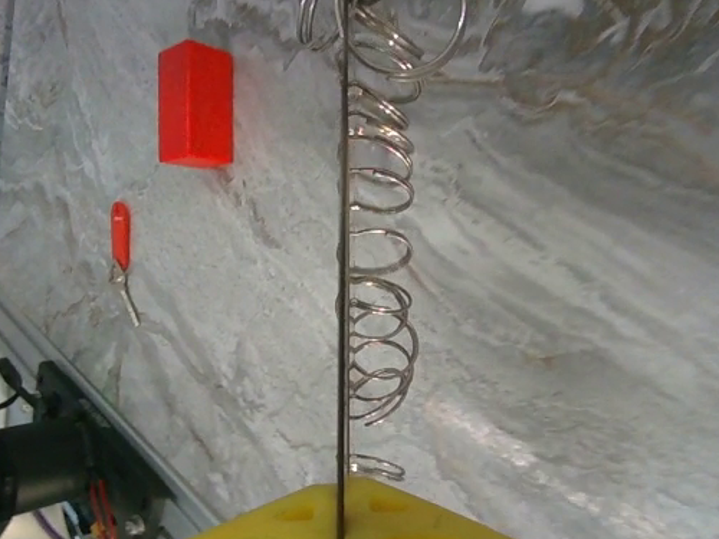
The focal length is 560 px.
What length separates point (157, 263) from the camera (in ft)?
1.188

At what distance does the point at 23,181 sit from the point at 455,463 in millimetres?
477

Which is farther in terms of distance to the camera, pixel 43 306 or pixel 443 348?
pixel 43 306

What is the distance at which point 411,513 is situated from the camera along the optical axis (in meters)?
0.077

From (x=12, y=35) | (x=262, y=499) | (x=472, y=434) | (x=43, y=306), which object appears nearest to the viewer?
(x=472, y=434)

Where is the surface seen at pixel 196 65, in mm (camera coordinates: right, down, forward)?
(-84, -105, 291)

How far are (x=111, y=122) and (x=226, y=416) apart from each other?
23.1 centimetres

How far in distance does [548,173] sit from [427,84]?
0.211ft

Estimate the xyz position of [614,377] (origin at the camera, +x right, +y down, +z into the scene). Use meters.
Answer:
(0.083, 0.035, 0.185)

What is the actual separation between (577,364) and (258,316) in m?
0.166

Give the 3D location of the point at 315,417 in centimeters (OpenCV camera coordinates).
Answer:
(-2.2, 7.3, 27.2)

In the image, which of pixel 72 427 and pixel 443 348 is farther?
pixel 72 427

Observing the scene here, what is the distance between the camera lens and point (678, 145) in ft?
0.574

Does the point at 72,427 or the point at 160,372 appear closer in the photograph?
the point at 160,372

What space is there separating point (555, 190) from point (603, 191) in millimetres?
16

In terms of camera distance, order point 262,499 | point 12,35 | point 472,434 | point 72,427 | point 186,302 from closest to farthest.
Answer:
point 472,434 → point 262,499 → point 186,302 → point 72,427 → point 12,35

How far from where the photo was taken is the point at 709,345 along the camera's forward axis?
16.9cm

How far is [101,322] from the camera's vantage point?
0.413 m

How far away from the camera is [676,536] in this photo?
0.173 meters

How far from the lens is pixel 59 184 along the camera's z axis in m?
0.456

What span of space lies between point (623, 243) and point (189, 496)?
0.293 meters

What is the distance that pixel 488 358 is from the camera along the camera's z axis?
214 millimetres

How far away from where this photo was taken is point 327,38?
26.6cm
